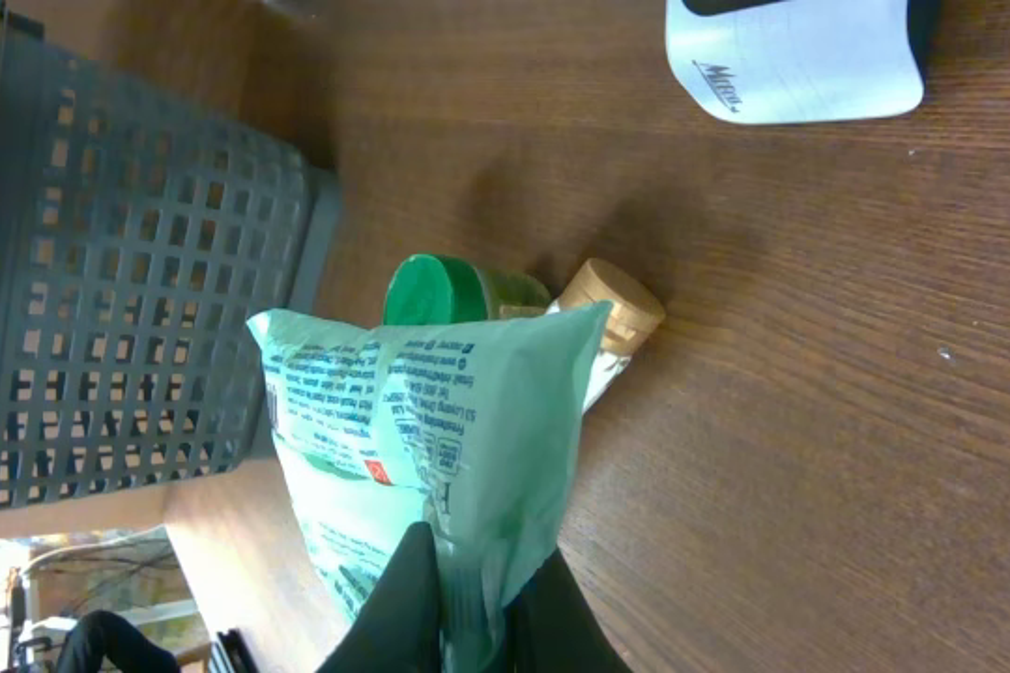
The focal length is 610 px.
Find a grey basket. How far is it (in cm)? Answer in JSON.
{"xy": [146, 208], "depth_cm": 47.7}
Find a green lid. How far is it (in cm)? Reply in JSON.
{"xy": [432, 296], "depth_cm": 32.3}
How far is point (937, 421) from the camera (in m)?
0.219
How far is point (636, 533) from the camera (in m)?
0.310
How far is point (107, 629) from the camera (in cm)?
162.7
